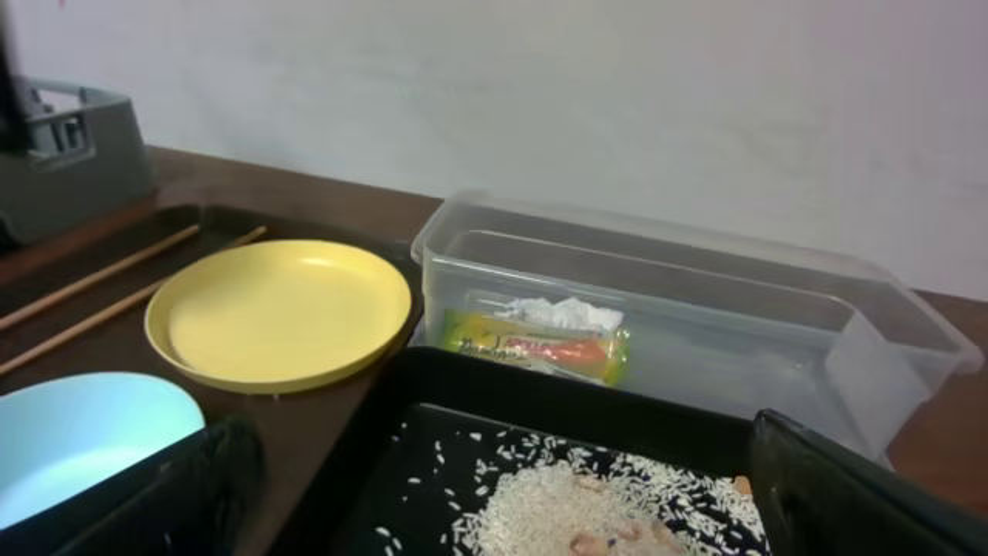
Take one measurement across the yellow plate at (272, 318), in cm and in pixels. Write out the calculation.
Real span ~ 18.1 cm
Opposite edges: (145, 317), (406, 317)
Span in the image = 406 - 145 = 261 px
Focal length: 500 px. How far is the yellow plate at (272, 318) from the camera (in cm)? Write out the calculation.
Depth = focal length * real span / span in the image = 500 * 18.1 / 261 = 34.7 cm
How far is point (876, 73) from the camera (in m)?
0.475
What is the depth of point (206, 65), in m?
0.622
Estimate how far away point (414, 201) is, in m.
0.619
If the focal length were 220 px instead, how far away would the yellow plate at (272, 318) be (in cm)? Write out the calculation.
Depth = focal length * real span / span in the image = 220 * 18.1 / 261 = 15.3 cm
